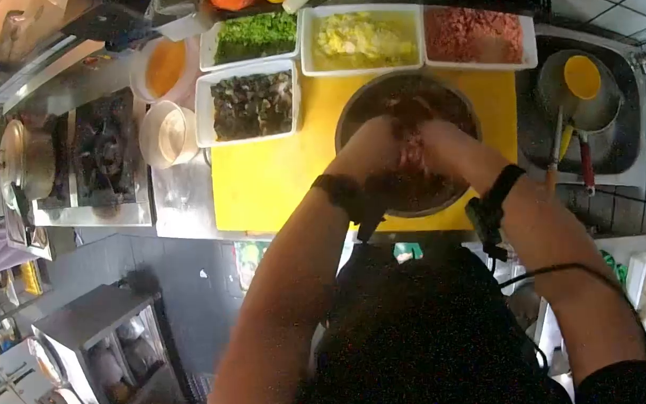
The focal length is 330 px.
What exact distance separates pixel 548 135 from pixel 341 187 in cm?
47.8

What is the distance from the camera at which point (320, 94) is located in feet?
1.88

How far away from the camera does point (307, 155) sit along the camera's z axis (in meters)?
0.60

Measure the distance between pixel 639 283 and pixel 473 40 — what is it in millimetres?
628

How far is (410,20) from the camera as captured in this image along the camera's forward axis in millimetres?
479

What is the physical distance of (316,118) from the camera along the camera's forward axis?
57.9 centimetres

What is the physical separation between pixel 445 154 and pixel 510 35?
0.30m

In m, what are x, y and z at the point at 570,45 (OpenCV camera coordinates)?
(0.558, -0.382, 0.538)

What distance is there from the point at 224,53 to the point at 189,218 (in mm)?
359

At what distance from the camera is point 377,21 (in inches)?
19.56

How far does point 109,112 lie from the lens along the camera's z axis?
69.5 cm

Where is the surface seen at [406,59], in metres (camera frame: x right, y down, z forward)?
(0.132, -0.242, 0.499)

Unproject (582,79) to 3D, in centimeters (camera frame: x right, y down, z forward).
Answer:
(57.5, -29.3, 53.2)

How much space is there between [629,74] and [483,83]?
48.6cm

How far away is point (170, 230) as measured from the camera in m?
0.71

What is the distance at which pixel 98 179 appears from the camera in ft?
2.37

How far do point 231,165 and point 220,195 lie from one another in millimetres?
68

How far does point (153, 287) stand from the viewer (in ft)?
5.11
